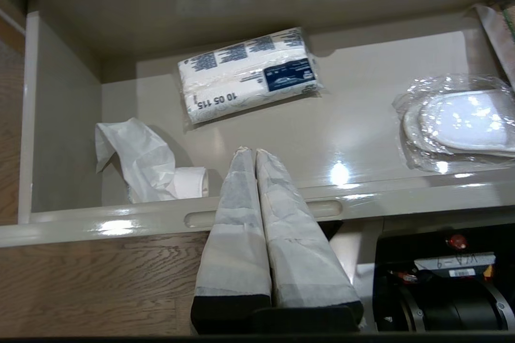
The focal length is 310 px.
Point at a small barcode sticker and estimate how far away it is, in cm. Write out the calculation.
Position in the image: (457, 273)
Edge pixels: (449, 273), (474, 271)
Span in the image = √((474 - 449)² + (273 - 271)²) = 25 px
Actual span ≈ 4.3 cm
Distance from the camera = focal length · actual span / span in the image = 310 · 4.3 / 25 = 53.3 cm
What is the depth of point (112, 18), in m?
0.421
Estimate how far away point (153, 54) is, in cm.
51.9
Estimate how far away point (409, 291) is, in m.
0.559
